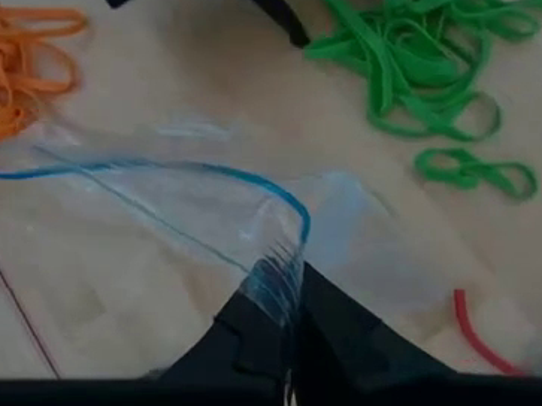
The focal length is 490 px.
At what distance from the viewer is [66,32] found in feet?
0.94

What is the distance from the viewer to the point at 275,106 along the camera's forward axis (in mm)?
268

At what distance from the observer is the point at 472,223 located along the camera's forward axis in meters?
0.25

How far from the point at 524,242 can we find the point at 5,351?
0.28m

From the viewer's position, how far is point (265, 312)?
0.253 feet

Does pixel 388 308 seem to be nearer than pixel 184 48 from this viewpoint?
Yes

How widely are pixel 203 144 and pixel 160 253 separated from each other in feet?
0.21

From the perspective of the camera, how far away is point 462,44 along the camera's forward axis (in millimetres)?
258

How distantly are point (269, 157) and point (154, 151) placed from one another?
0.216 feet

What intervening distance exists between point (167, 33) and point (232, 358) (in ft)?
0.84

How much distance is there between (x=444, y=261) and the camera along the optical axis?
0.807ft

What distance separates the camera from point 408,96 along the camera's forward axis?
25.1 cm

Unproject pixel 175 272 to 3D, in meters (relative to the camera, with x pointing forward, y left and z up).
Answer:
(0.262, 0.052, -0.038)

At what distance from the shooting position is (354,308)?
0.08 m

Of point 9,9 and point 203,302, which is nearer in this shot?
point 203,302

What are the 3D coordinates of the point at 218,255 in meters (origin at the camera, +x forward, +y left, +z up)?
(0.260, 0.028, -0.028)

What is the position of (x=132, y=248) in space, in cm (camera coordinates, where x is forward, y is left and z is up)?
(26.6, 7.8, -2.5)

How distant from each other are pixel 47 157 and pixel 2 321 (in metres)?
0.10

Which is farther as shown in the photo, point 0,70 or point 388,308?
point 0,70

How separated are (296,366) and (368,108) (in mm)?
197

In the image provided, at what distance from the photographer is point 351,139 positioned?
260mm
